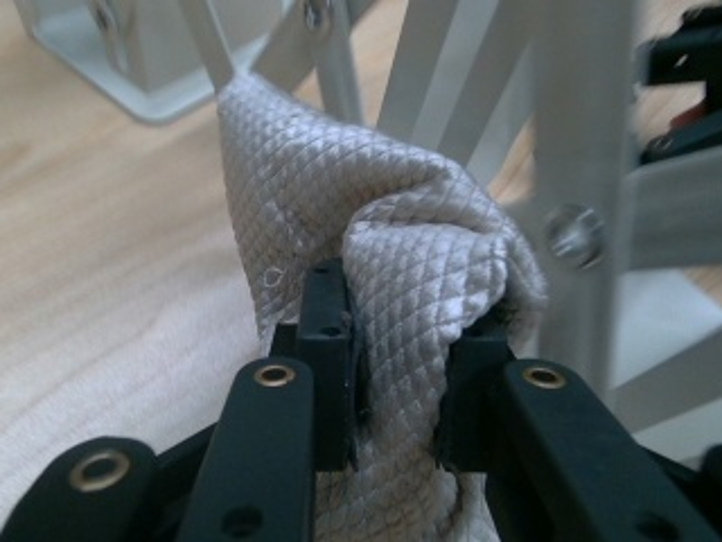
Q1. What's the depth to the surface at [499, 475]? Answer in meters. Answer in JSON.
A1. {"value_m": 0.073}

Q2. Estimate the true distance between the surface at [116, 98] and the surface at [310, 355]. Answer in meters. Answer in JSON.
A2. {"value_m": 0.183}

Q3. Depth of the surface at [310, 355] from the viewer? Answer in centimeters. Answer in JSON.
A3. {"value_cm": 7.7}

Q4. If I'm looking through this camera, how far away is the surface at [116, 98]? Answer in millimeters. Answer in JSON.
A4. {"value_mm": 204}

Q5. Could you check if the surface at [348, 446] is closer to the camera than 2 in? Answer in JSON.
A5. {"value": false}

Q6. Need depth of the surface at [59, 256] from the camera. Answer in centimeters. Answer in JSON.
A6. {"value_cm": 16.0}

